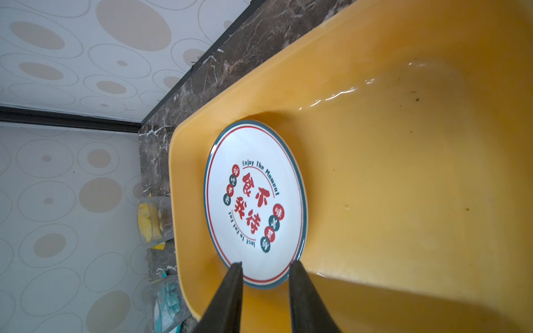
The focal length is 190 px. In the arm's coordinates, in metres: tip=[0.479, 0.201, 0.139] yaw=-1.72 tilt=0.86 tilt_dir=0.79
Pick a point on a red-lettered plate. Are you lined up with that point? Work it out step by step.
Red-lettered plate: pixel (254, 190)
Going straight down, the gripper lands at: (348, 220)
Offset right in the picture: about -0.118 m
Offset up in the picture: about 0.019 m
Picture right, in the arm's axes = (cos(yaw), sin(yaw)) = (cos(-1.72), sin(-1.72)) = (-0.149, -0.989)
Picture up, in the arm's axes = (-sin(yaw), cos(yaw)) = (0.989, -0.149)
Move = offset right * picture right + offset up * picture up = -0.118 * (-0.149, -0.989) + 0.019 * (0.989, -0.149) = (0.036, 0.114) m
Goal = tip + move = (0.479, 0.201) + (0.036, 0.114) = (0.515, 0.315) m
Length of the move = sqrt(0.036^2 + 0.114^2) = 0.120 m
Lined up (within 0.02 m)? 0.120 >= 0.02, so no
